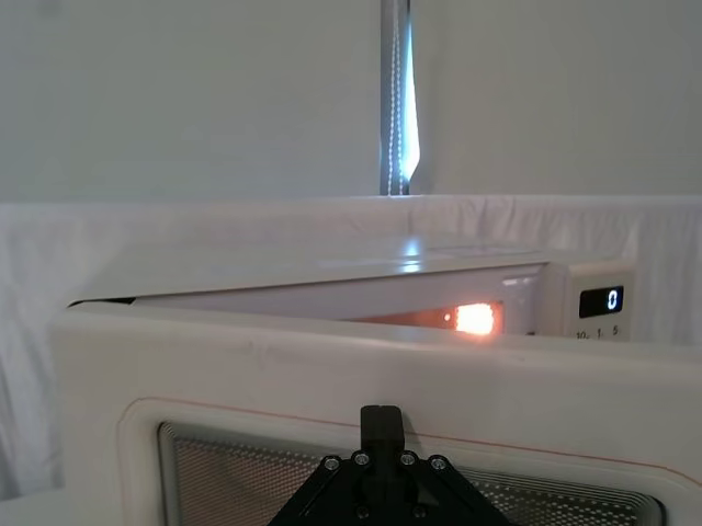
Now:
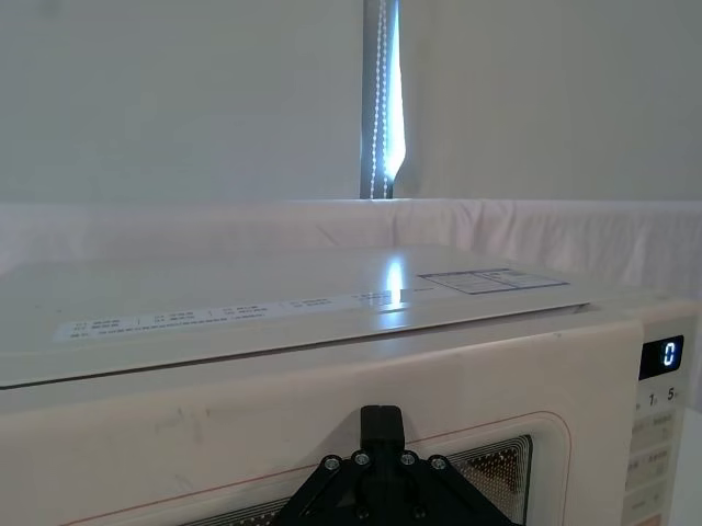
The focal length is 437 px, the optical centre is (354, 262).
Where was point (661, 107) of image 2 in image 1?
[658, 109]
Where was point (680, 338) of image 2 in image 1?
[620, 287]
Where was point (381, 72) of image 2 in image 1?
[395, 87]
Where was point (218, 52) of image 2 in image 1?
[258, 74]
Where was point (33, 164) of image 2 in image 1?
[110, 173]
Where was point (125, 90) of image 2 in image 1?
[182, 109]
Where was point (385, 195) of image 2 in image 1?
[401, 193]
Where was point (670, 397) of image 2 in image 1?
[615, 332]
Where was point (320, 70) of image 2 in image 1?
[344, 87]
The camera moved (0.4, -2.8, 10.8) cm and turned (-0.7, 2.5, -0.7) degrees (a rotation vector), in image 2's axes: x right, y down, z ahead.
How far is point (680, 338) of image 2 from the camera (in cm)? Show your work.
In image 1: (620, 287)
Lens distortion: small
Without the rotation = (620, 287) rotated by (0.7, -2.5, 0.7) degrees = (594, 284)
Shift in x = 594 - 680 = -86 px
Pixels from centre = 594 - 354 = 240 px
Depth = (focal length × move right - pixels from centre × move ahead) / shift = (437 × 0.4 - 240 × 10.8) / (-86) = (174.8 - 2592) / (-86) = -2417.2 / (-86) = 28.1 cm
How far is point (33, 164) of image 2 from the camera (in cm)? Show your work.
In image 1: (110, 173)
Lens distortion: small
Without the rotation = (110, 173) rotated by (0.7, -2.5, 0.7) degrees = (85, 162)
Shift in x = 85 - 33 = 52 px
Pixels from centre = 85 - 354 = -269 px
Depth = (focal length × move right - pixels from centre × move ahead) / shift = (437 × 0.4 - (-269) × 10.8) / 52 = (174.8 - (-2905.2)) / 52 = 3080 / 52 = 59.2 cm
